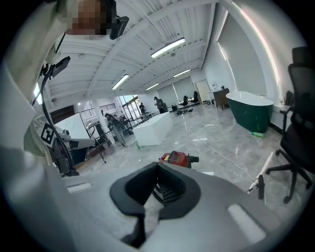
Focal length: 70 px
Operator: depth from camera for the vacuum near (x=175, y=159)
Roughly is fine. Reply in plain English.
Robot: Measured from the camera, the vacuum near (x=175, y=159) is 60 centimetres away.
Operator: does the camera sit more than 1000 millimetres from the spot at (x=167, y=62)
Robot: Yes.
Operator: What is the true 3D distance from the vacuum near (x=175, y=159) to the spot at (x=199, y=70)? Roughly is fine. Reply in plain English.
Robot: A string stretched from the vacuum near (x=175, y=159) to the spot at (x=199, y=70) would measure 676 centimetres.
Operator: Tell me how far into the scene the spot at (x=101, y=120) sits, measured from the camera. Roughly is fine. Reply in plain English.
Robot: From the viewpoint of this photo, the spot at (x=101, y=120) is 326 centimetres away.
